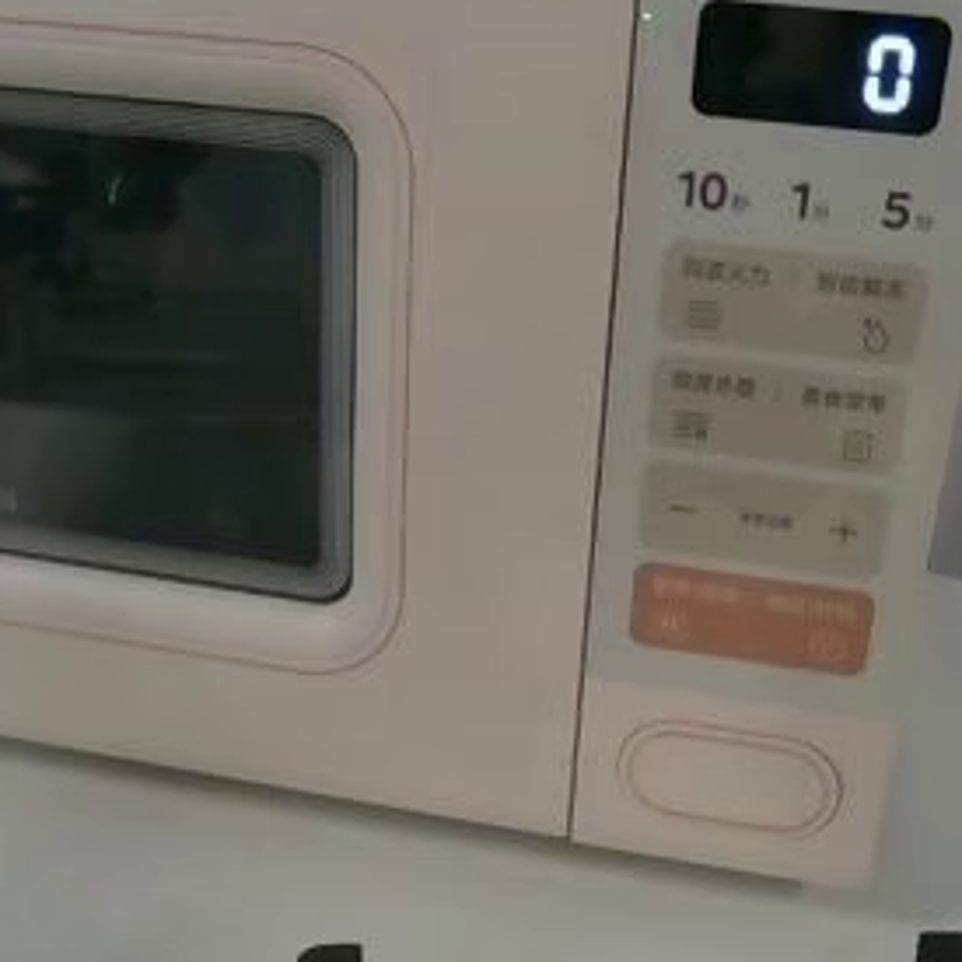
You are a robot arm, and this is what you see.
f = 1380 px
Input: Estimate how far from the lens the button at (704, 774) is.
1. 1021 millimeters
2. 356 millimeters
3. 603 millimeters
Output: 2
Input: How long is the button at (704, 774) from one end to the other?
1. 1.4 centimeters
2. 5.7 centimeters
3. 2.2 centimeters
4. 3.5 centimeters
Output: 2
